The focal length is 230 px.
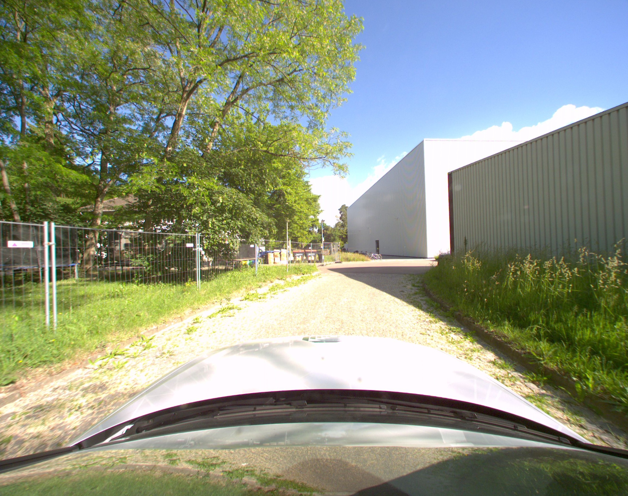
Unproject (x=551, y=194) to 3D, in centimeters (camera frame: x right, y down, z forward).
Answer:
(806, -178, 811)

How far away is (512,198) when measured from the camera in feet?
31.6

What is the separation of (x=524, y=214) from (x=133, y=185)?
45.7ft

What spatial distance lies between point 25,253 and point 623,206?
2323cm

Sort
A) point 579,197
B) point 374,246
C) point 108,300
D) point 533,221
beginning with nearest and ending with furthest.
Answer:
point 108,300, point 579,197, point 533,221, point 374,246

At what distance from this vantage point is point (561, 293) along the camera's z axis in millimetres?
4181

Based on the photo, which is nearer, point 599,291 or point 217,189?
point 599,291

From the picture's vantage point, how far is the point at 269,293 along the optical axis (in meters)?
8.29

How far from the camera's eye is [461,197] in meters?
12.7

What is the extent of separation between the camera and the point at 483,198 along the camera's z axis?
36.6 ft

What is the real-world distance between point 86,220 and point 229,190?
624 inches

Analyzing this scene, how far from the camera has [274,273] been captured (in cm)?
1148

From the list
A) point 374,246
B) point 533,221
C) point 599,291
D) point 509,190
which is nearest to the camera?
point 599,291

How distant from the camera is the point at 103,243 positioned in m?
15.5

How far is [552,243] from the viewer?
814 cm

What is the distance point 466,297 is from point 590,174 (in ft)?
19.3

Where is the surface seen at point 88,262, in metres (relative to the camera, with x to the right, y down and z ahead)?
(-14.34, 0.96, 14.66)

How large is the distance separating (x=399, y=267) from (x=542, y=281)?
13.6m

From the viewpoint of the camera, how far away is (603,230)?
678cm

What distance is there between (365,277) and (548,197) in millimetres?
7547

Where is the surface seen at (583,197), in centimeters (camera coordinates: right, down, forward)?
(812, -147, 721)

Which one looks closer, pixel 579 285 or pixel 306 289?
pixel 579 285

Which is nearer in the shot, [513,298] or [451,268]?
[513,298]
